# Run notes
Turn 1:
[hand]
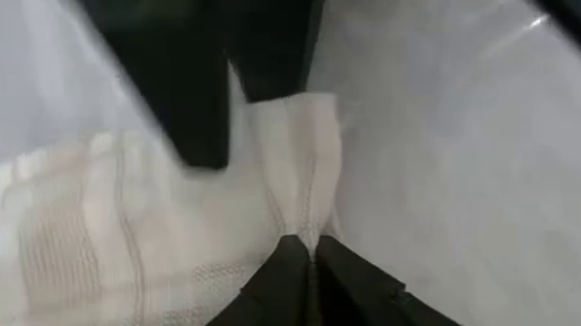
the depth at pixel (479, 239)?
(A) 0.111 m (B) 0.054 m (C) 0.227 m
A

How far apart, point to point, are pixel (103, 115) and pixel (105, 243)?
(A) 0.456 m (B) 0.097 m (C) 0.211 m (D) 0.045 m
D

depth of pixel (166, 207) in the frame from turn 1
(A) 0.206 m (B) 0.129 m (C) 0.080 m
B

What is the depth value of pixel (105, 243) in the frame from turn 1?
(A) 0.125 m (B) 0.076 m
A

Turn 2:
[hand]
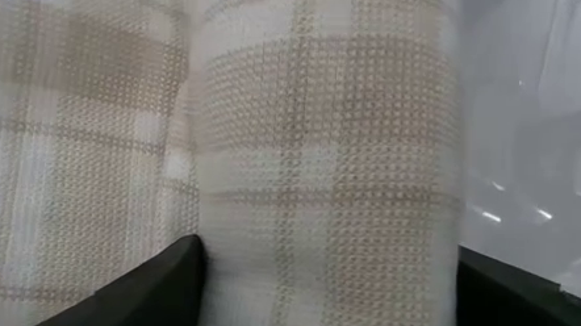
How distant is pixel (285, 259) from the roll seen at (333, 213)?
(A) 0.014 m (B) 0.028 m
A

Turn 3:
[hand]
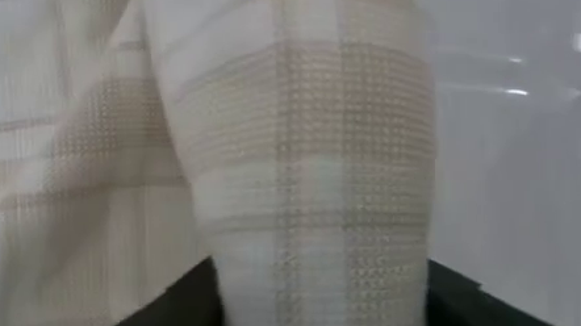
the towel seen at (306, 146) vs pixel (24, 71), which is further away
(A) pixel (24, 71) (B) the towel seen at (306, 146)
A

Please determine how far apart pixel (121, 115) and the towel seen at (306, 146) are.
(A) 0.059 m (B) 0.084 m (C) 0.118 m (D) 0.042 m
B

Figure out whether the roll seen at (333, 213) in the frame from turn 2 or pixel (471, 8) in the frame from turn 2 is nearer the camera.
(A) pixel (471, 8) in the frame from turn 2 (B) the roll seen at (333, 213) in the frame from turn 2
B

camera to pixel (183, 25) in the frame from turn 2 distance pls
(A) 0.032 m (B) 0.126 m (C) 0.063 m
B

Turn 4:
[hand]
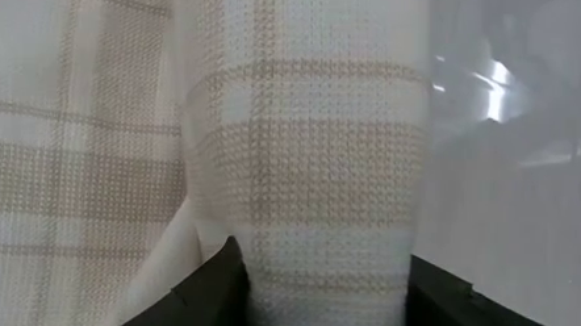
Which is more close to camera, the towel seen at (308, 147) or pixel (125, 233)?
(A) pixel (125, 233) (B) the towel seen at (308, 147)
B

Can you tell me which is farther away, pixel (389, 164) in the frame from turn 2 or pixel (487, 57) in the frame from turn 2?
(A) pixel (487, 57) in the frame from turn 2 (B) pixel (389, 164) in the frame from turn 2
A

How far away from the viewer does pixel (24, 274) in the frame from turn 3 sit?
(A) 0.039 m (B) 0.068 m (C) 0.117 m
C

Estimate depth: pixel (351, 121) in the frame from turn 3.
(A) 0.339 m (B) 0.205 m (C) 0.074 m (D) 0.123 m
C

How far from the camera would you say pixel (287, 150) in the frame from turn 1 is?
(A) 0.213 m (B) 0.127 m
B

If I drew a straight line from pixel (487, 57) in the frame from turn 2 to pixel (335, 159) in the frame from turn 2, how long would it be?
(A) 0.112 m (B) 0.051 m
A

